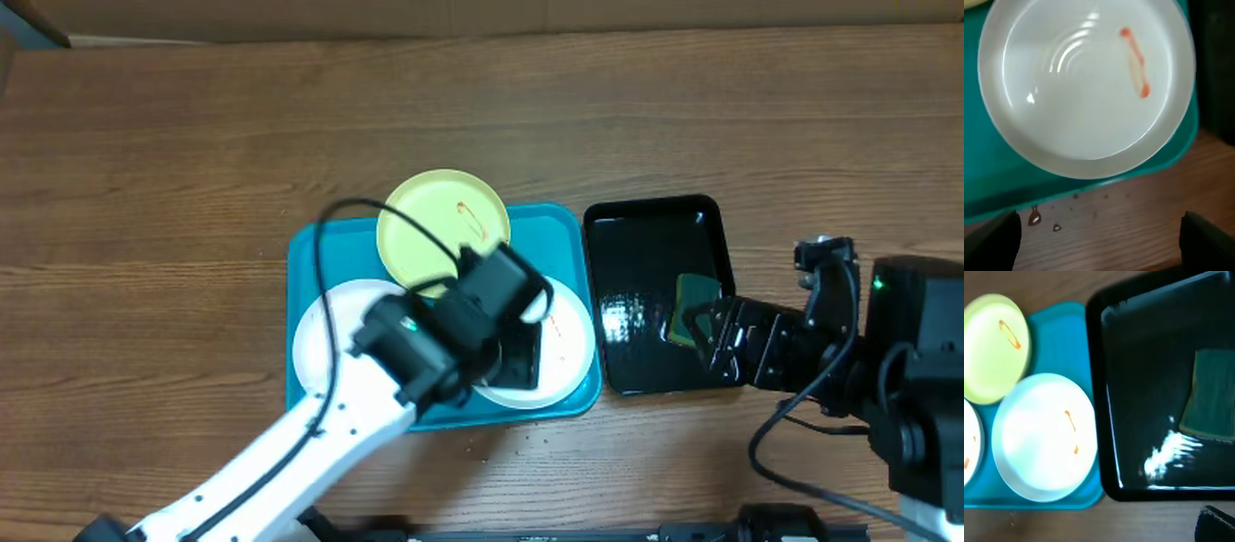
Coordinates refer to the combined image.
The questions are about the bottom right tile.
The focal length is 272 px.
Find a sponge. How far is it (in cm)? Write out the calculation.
Location: (1217, 392)
Opposite edges: (1205, 439), (1226, 349)
Span in pixels = √((1226 - 1205)² + (439 - 349)²) = 92 px
True span ≈ 10.0 cm
Distance from the camera = focal length · true span / span in pixels = 272 · 10.0 / 92 = 29.6 cm
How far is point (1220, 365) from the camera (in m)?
0.294
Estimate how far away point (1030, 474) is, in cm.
41.6
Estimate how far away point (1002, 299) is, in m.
0.447
